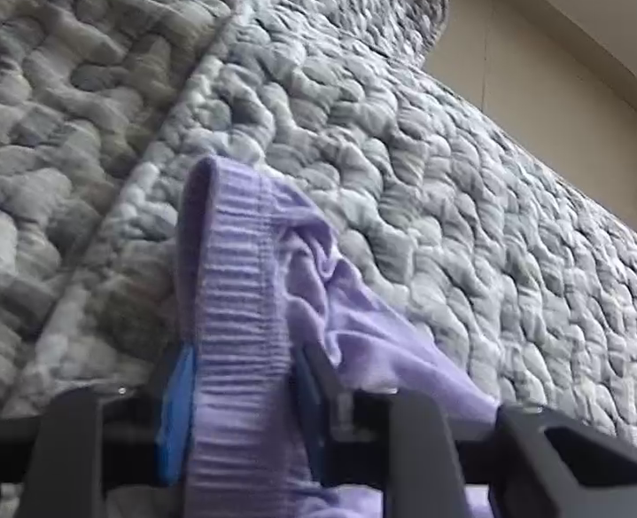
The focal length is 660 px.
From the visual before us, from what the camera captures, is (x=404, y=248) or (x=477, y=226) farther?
(x=477, y=226)

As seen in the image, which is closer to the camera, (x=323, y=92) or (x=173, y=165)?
(x=173, y=165)

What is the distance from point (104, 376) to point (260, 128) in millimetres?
104

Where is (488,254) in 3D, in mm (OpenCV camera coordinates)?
(66, -1, 252)

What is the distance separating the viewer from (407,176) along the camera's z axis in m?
0.246

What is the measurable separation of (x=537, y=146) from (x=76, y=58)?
4.070 ft

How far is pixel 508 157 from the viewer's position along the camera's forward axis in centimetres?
30.9

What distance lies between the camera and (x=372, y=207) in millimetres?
228

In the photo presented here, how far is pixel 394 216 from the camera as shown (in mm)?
231

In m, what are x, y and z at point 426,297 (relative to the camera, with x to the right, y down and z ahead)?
(0.036, 0.013, 0.216)

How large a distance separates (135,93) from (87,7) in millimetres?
40

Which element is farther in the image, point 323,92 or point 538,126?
point 538,126

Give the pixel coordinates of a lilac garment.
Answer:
(254,292)

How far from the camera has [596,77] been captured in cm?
192.8

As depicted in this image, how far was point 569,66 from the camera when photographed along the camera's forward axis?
1835 mm

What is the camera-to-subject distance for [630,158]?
1633mm

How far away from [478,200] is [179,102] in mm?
127

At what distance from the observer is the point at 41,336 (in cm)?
15.1
